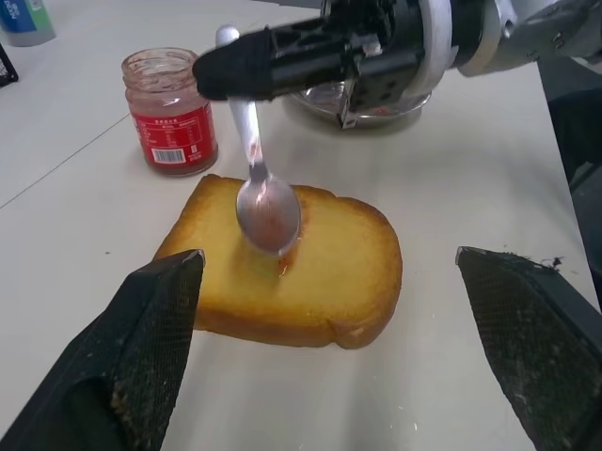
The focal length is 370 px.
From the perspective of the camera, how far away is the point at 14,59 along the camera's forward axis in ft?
1.456

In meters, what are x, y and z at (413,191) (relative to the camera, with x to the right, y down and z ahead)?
(0.084, -0.030, 0.278)

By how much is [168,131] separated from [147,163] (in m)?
0.045

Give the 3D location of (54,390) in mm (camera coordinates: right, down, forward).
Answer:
(-37, 24, 55)

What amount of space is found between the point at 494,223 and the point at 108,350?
25.6 cm

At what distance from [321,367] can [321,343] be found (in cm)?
1.2

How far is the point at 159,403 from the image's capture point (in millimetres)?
70

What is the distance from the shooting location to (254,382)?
0.580ft

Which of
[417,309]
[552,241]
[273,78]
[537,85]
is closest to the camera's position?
[273,78]

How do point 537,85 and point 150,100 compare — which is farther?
point 537,85

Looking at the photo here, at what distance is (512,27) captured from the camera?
168 millimetres

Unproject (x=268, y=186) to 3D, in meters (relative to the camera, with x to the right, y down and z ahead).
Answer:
(-0.014, -0.019, 0.161)

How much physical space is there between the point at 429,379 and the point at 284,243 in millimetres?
96

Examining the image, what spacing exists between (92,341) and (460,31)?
0.614ft

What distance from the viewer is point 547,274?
7.5 centimetres

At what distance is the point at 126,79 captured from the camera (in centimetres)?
25.1

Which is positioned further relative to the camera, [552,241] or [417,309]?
[552,241]

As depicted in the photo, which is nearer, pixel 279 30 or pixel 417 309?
pixel 279 30

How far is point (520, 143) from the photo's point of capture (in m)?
0.327

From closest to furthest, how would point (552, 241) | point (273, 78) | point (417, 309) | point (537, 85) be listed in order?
point (273, 78) → point (417, 309) → point (552, 241) → point (537, 85)

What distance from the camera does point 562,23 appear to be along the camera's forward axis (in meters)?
0.176

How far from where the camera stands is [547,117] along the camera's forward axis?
0.361m

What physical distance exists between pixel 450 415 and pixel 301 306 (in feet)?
0.272
